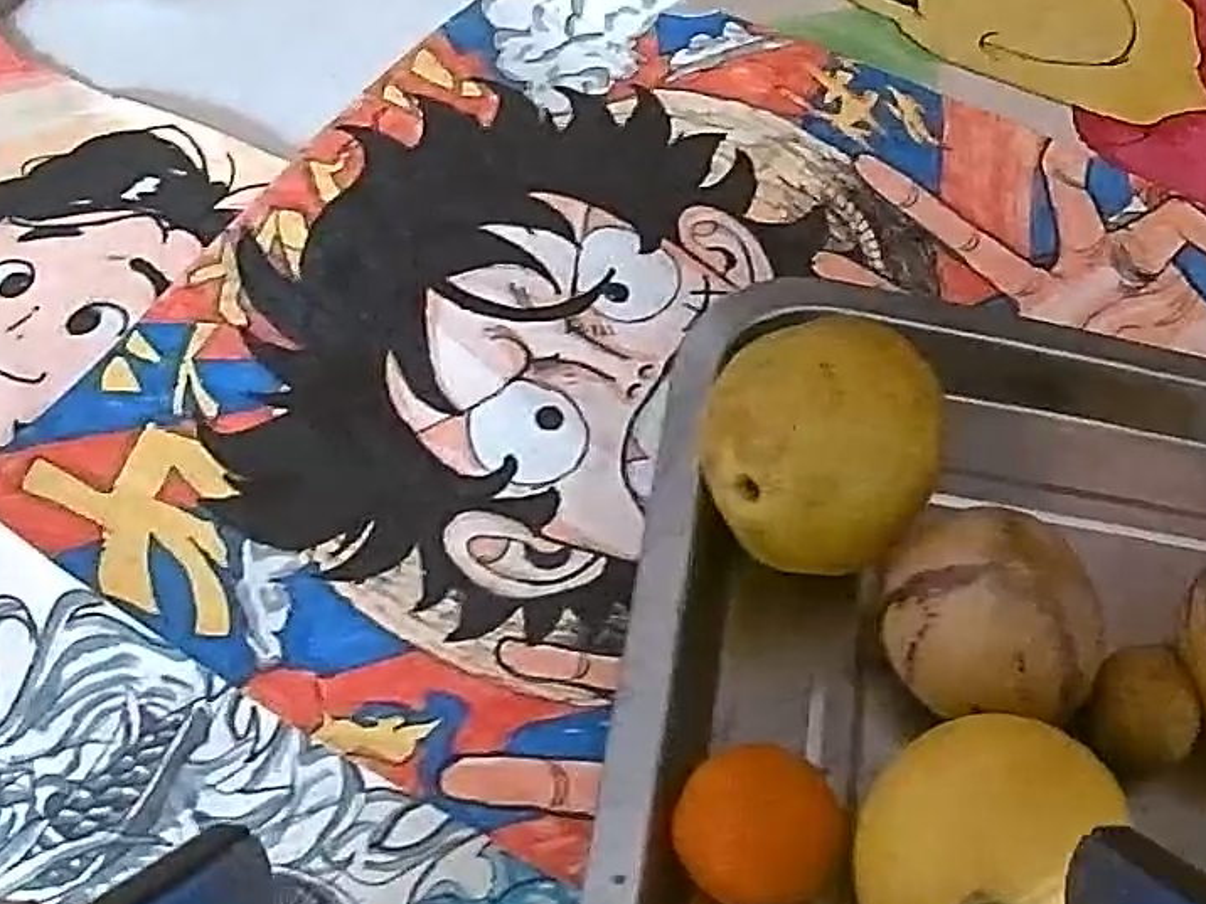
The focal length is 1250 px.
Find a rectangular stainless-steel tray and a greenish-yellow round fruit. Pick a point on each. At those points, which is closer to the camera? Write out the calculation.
Rectangular stainless-steel tray: at (1014, 396), depth ≈ 32.0 cm
Greenish-yellow round fruit: at (821, 446), depth ≈ 25.2 cm
Depths: 25.2 < 32.0
Closer to the camera: greenish-yellow round fruit
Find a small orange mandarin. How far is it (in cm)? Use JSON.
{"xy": [757, 829], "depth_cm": 23.3}
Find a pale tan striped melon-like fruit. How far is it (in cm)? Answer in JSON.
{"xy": [989, 615], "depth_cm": 24.7}
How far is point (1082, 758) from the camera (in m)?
0.218
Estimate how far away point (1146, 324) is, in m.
0.335
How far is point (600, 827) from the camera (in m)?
0.239
